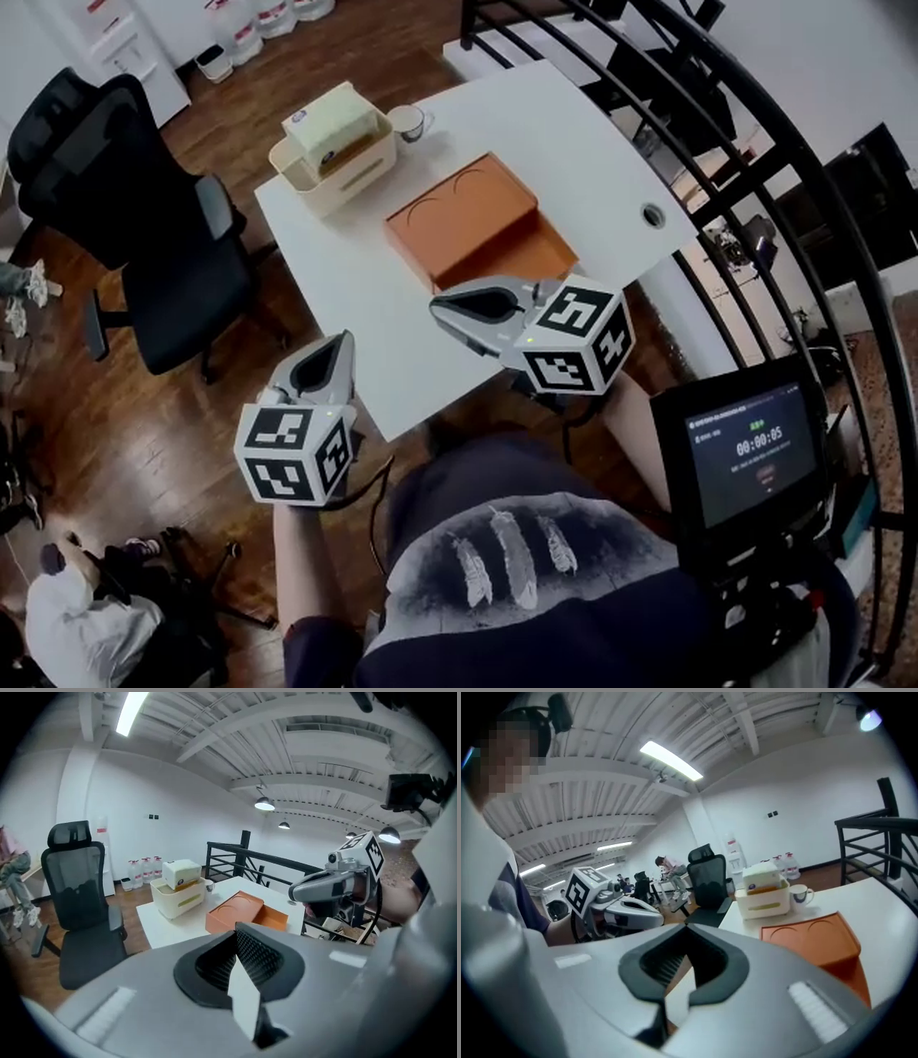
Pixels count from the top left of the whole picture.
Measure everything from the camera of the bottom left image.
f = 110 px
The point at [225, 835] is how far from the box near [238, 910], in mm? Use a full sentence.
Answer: The segment joining the box near [238, 910] and the point at [225, 835] has a length of 3178 millimeters.
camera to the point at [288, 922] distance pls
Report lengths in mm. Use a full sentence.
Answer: Seen from the camera, the point at [288, 922] lies at a depth of 479 millimeters.
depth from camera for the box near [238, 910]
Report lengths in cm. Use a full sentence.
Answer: The camera is separated from the box near [238, 910] by 42.1 centimeters.
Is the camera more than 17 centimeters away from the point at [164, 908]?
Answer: yes
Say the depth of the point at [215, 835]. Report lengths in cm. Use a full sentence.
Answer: In camera coordinates, the point at [215, 835] has a depth of 302.5 centimeters.
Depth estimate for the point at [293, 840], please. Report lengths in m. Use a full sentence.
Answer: From the lens, the point at [293, 840] is about 3.763 meters away.
